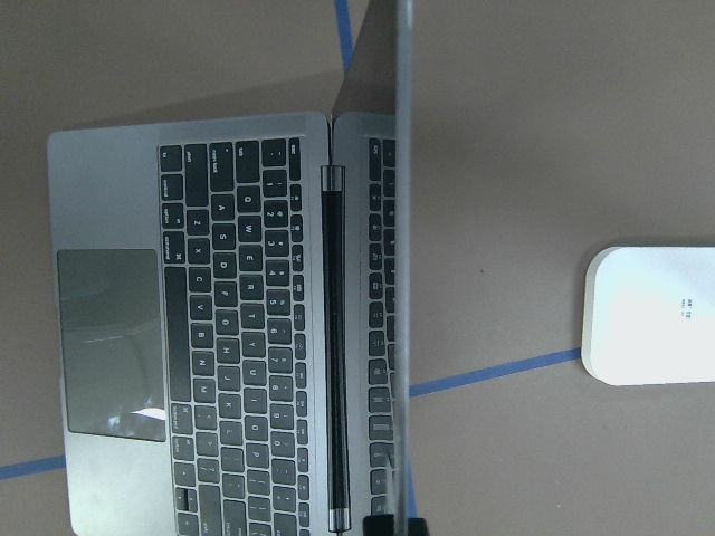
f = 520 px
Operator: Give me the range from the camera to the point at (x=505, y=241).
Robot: Approximately 41.5 centimetres.
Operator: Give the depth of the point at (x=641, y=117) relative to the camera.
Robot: Its depth is about 42.8 centimetres.
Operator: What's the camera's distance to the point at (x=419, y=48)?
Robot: 39.2 centimetres or so.
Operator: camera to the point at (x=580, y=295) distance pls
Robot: It's roughly 42.9 centimetres from the lens.
